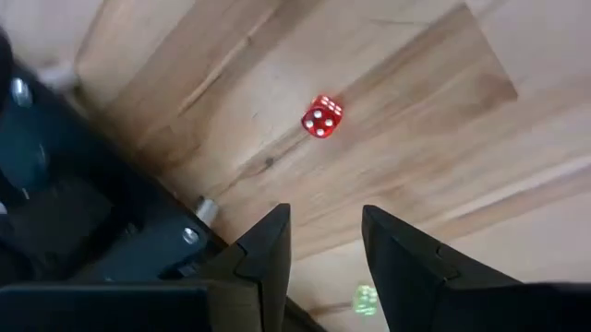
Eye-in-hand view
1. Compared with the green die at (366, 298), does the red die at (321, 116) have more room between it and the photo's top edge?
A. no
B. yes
A.
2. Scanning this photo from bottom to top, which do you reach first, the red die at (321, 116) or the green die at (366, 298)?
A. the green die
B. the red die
A.
